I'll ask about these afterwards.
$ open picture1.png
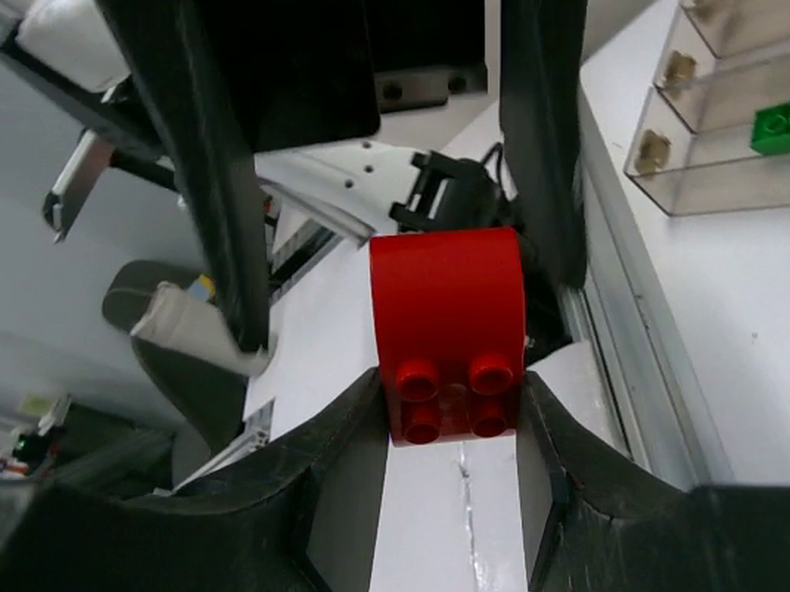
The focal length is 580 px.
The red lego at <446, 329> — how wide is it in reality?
approx. 1.2 inches
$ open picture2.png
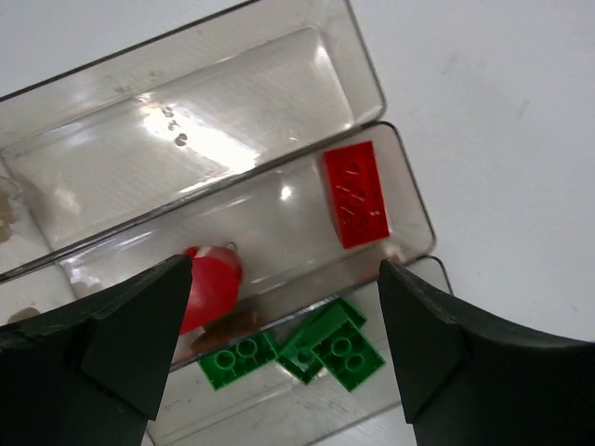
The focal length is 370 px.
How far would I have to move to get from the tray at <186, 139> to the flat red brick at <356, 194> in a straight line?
approx. 4.6 inches
